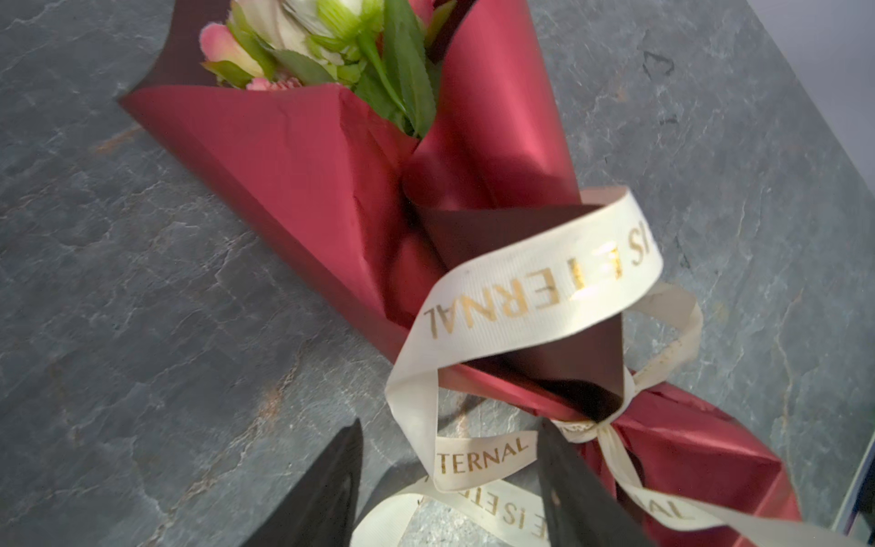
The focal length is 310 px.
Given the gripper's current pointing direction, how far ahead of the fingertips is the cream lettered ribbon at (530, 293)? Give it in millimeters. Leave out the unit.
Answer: 9
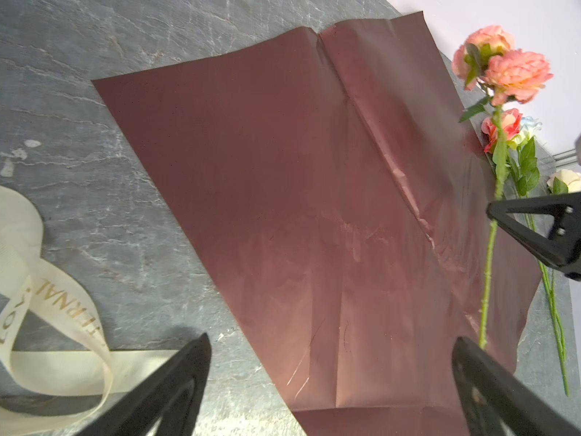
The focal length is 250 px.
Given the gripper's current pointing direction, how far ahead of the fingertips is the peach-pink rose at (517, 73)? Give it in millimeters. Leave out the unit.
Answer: 248
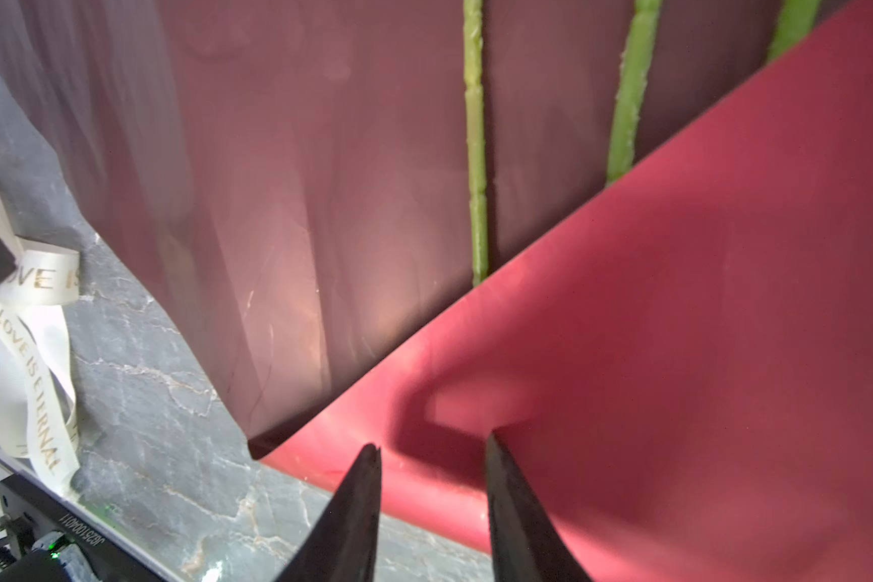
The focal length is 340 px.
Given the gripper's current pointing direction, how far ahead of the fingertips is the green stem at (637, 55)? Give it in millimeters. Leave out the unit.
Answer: 30
